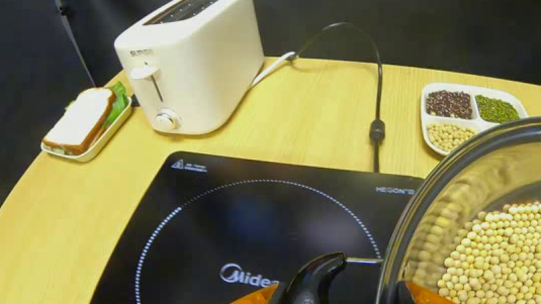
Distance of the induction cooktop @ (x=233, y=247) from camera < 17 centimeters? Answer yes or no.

no

